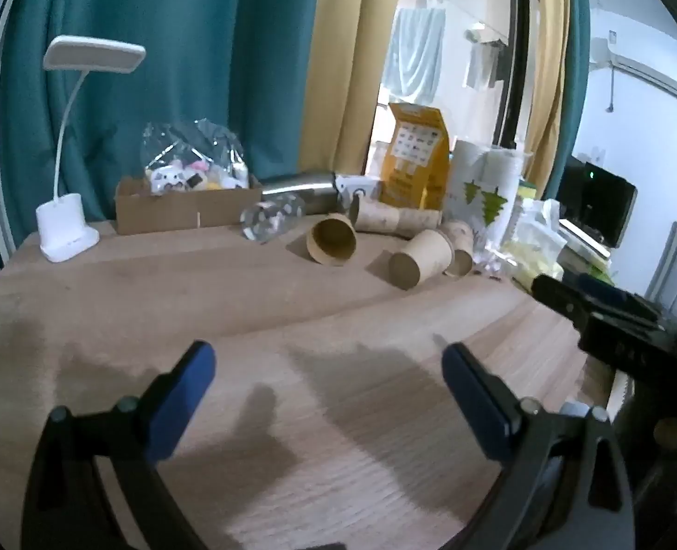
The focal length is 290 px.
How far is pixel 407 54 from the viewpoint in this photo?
1299mm

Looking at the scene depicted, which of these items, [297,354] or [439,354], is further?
[439,354]

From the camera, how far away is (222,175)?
46.0cm

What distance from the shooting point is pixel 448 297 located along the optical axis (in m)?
0.382

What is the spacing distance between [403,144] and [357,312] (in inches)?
16.63

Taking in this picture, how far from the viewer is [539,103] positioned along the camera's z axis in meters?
0.826

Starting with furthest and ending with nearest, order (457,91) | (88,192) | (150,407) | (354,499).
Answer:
(457,91)
(88,192)
(354,499)
(150,407)

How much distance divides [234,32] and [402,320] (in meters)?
0.590

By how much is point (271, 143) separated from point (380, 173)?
0.272 m

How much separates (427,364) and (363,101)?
20.23 inches

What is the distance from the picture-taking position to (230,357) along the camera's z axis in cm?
23.1

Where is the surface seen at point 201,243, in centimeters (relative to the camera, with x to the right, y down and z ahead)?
(-20.8, -4.8, 39.5)

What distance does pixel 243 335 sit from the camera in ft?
0.846

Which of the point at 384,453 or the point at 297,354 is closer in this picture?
the point at 384,453

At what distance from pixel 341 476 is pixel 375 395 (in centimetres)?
8.2

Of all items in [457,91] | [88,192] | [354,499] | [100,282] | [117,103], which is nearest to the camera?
[354,499]

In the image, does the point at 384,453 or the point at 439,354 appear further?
the point at 439,354

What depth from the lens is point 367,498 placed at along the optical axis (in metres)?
0.144

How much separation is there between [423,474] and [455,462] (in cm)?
3.0

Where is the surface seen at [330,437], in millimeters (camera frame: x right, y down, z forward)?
(-4, 119, 185)

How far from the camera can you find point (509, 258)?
426mm

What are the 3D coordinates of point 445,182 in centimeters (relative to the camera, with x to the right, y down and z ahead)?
(22.0, -18.6, 53.2)

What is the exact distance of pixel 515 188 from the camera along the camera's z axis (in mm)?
437
